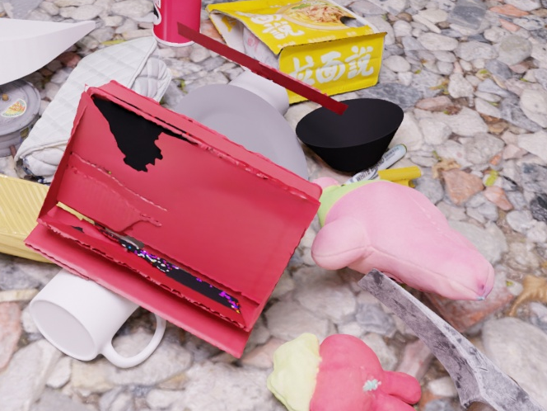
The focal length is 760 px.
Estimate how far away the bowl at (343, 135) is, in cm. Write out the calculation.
Endpoints: (296, 126), (400, 126)
True span ≈ 12.0 cm
Span in the image = 400 − 296 = 104 px
Depth = focal length × true span ÷ span in the image = 760 × 12.0 ÷ 104 = 87.7 cm
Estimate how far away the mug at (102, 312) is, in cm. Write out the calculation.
Endpoints: (34, 295), (150, 355)
True span ≈ 11.8 cm
Span in the image = √((150 − 34)² + (355 − 295)²) = 131 px
Depth = focal length × true span ÷ span in the image = 760 × 11.8 ÷ 131 = 68.5 cm
